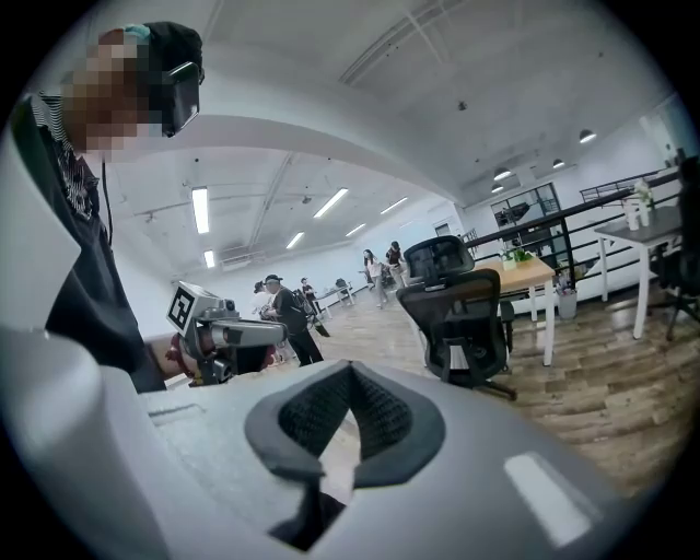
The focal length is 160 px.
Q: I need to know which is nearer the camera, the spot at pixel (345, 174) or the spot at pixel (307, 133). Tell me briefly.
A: The spot at pixel (307, 133), I think.
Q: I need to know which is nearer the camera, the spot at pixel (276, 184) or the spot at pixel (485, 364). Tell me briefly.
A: The spot at pixel (485, 364), I think.
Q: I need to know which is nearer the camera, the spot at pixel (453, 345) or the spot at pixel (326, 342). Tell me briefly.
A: The spot at pixel (453, 345), I think.
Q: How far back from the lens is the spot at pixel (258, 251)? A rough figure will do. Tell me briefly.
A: Approximately 508 centimeters.
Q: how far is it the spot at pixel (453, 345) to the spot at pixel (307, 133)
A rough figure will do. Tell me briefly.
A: About 158 centimeters.
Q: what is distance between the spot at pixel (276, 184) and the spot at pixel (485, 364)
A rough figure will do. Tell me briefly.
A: approx 370 centimeters
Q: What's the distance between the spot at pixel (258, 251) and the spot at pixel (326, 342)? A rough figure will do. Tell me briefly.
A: Estimated: 399 centimeters.
